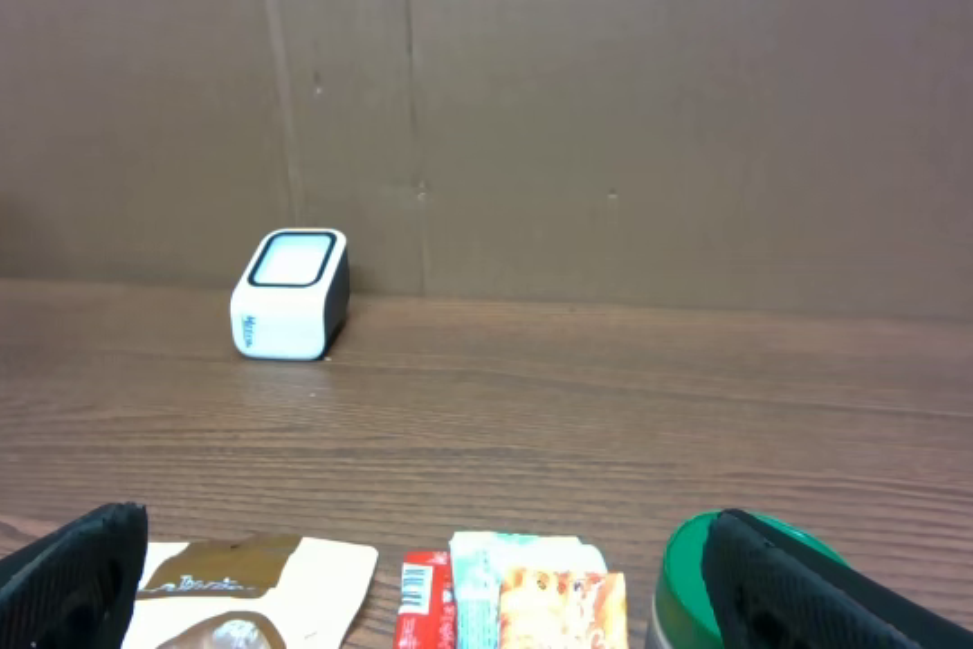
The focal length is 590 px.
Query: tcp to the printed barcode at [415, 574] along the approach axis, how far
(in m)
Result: 0.151
